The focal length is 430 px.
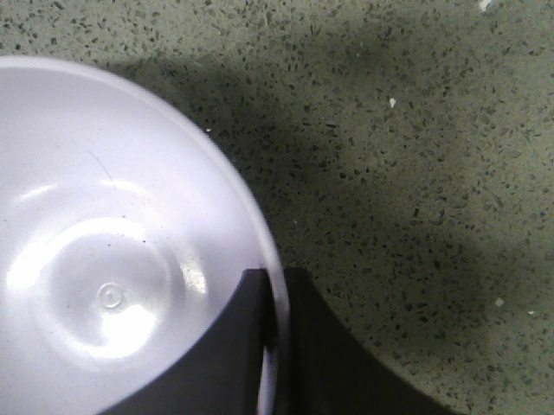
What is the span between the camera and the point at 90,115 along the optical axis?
128mm

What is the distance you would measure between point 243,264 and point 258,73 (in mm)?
73

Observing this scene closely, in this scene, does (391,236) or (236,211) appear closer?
(236,211)

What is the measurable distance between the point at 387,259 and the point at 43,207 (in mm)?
124

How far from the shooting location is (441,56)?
0.164 m

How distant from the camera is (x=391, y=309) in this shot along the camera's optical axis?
0.523 ft

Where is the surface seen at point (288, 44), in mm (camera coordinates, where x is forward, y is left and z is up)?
(162, -5, 56)

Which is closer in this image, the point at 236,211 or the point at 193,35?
the point at 236,211

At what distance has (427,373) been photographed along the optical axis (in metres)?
0.159

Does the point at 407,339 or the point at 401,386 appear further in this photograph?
the point at 407,339

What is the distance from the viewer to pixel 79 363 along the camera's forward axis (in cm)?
15.3

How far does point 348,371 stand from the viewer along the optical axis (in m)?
0.071

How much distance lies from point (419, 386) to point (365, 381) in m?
0.107

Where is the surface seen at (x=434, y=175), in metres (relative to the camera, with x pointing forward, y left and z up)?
(0.162, -0.060, 0.007)

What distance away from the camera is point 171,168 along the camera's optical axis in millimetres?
139

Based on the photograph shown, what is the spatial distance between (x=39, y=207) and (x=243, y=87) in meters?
0.084

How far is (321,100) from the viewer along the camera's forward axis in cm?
16.2
